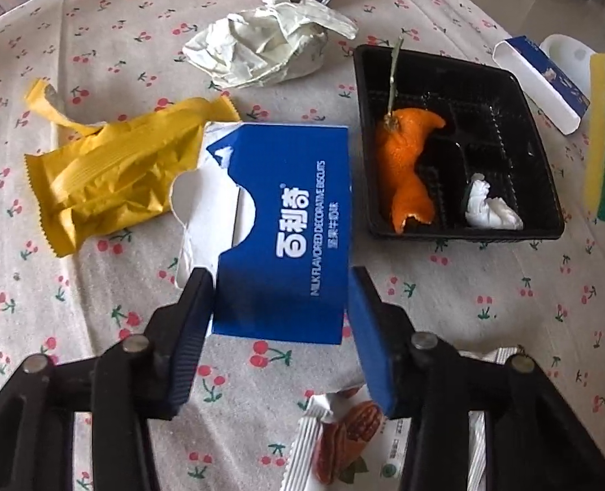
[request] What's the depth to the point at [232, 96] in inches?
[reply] 7.5
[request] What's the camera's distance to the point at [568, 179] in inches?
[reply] 7.8
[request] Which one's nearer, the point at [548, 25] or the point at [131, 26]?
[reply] point at [131, 26]
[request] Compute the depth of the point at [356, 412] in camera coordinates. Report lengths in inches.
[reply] 5.3
